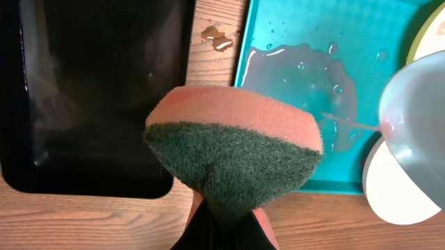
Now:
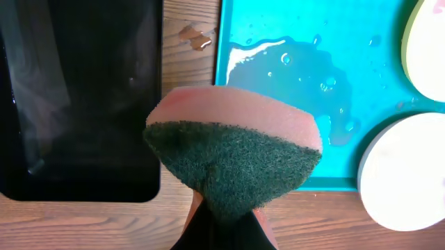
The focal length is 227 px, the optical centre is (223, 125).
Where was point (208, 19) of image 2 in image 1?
[231, 22]
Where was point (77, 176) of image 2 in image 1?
[84, 169]
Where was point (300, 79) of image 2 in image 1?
[312, 86]
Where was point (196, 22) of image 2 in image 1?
[219, 23]
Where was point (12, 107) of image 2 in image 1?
[24, 94]
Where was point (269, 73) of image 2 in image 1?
[284, 79]
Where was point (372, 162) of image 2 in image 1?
[370, 168]
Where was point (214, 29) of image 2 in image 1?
[237, 31]
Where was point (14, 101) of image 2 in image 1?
[26, 88]
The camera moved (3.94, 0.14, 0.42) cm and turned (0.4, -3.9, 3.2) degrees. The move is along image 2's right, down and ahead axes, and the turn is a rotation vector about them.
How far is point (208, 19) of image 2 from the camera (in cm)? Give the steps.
Same point in image 1: (231, 22)
Lens distortion: small
Without the rotation = (231, 22) rotated by (-0.4, 3.9, -3.2) degrees = (241, 23)
Parallax in x = 241 - 208 = 33 px
Pixels from centre = 241 - 223 = 18 px
Depth = (focal length * move right - pixels from centre * move ahead) / parallax = (227 * 3.94 - 18 * 0.42) / 33 = (894.38 - 7.56) / 33 = 886.82 / 33 = 26.9 cm
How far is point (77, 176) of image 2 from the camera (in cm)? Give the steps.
Same point in image 1: (84, 169)
Lens distortion: small
Without the rotation = (84, 169) rotated by (-0.4, 3.9, -3.2) degrees = (107, 176)
Parallax in x = 107 - 77 = 30 px
Pixels from centre = 107 - 223 = -116 px
Depth = (focal length * move right - pixels from centre * move ahead) / parallax = (227 * 3.94 - (-116) * 0.42) / 30 = (894.38 - (-48.72)) / 30 = 943.1 / 30 = 31.4 cm
